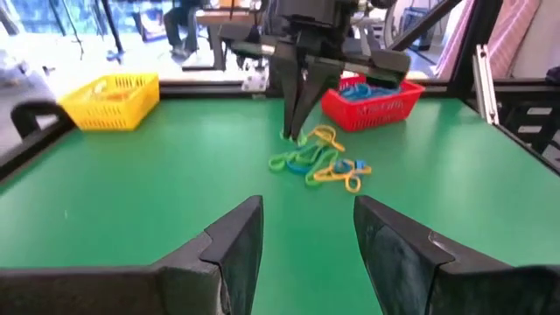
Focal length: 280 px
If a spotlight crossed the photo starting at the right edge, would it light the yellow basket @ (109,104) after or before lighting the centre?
After.
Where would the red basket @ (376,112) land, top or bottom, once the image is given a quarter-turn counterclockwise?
Top.
